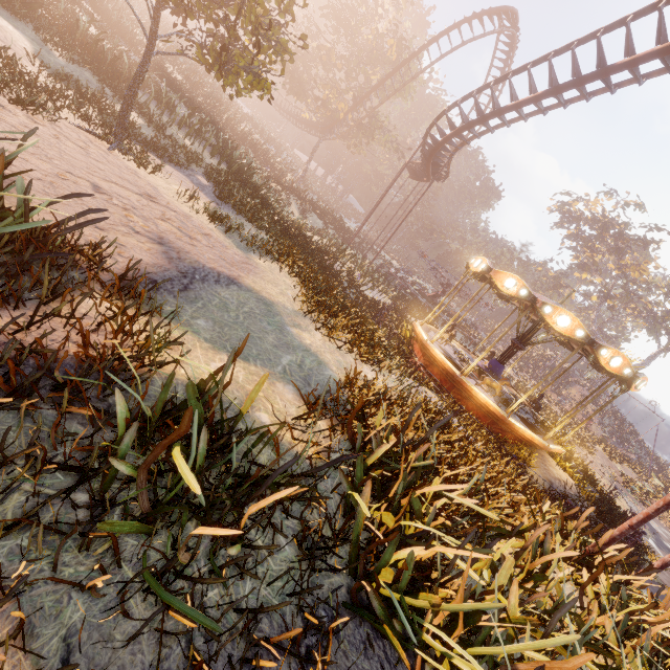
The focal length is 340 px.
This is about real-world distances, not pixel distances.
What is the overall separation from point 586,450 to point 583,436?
6162 mm

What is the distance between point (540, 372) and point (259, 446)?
169ft

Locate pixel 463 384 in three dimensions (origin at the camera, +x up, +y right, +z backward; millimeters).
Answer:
(-1773, 4573, -11945)

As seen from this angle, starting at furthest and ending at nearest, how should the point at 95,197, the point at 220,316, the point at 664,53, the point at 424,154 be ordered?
1. the point at 424,154
2. the point at 664,53
3. the point at 95,197
4. the point at 220,316

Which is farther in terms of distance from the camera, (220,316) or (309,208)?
(309,208)

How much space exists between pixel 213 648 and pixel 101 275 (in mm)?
4018

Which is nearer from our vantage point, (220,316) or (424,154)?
(220,316)

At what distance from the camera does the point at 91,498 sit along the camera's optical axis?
2.08m

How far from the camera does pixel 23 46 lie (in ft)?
28.1

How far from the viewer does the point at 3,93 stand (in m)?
6.40

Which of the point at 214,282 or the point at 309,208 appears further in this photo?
the point at 309,208

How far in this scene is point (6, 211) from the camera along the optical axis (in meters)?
3.39

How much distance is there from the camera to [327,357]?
6.41 metres

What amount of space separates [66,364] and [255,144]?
35331 millimetres

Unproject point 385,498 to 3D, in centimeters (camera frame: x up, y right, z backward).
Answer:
(-175, 54, -358)

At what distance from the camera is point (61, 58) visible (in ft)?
32.4

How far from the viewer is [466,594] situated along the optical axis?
297 centimetres

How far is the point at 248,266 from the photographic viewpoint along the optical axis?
25.3ft

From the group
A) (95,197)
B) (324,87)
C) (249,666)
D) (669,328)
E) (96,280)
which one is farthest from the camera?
(669,328)

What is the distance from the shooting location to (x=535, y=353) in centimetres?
5381

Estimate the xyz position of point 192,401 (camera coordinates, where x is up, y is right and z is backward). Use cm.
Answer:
(-52, -112, -263)

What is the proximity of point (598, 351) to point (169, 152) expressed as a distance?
583 inches

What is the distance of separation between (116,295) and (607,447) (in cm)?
4238
